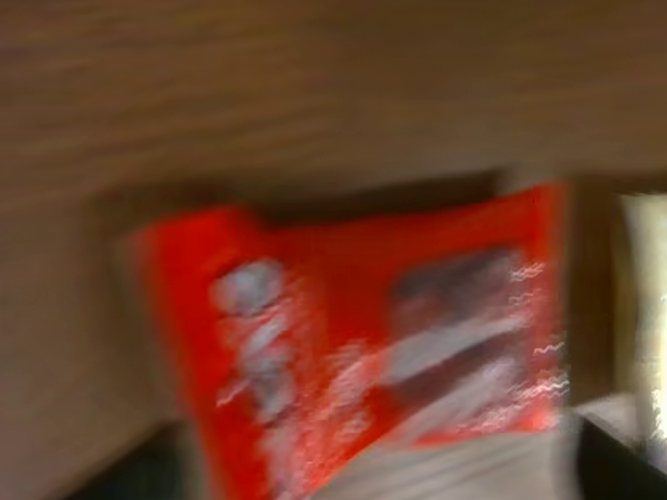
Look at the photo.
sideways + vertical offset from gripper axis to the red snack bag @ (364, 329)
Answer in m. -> 0.005 meters to the left, then 0.027 meters down.
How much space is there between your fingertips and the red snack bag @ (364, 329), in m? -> 0.084 meters.
